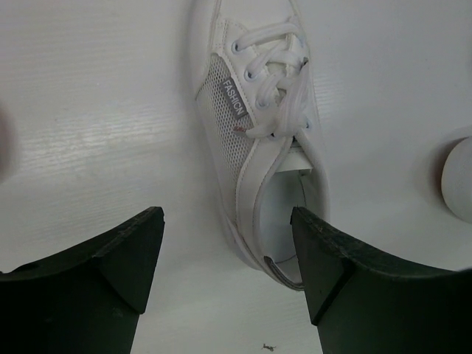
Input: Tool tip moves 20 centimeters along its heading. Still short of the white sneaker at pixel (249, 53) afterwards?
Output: no
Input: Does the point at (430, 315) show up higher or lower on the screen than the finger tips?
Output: lower
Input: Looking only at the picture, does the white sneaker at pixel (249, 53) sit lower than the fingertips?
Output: no
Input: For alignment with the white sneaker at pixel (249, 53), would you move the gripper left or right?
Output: right
